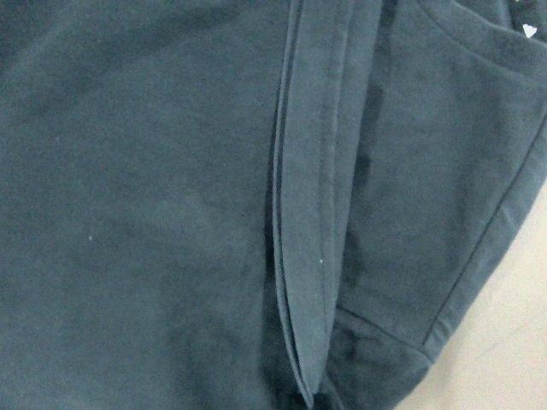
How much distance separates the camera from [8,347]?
0.151 metres

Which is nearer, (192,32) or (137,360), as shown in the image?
(137,360)

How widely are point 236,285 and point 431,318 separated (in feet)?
0.273

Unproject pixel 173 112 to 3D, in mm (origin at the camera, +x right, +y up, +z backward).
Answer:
(-45, 40, -175)

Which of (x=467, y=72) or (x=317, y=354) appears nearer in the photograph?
(x=317, y=354)

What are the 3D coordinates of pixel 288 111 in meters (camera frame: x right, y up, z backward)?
(0.006, 0.040, -0.172)

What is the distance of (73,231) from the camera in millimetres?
164

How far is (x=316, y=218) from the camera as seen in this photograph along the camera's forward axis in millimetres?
168

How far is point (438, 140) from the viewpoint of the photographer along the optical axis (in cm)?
17.7

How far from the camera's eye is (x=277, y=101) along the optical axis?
0.176 metres

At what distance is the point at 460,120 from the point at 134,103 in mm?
146

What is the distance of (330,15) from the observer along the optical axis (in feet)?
0.577

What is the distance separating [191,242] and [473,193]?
124 millimetres

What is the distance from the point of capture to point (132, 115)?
17.4 centimetres

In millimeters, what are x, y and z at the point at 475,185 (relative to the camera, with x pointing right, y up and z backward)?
(88, 8, -173)

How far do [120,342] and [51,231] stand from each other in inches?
2.12

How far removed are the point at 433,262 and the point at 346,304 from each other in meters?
0.042

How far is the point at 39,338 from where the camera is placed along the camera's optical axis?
154 mm

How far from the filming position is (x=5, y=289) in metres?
0.156

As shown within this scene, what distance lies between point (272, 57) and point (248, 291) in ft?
0.341
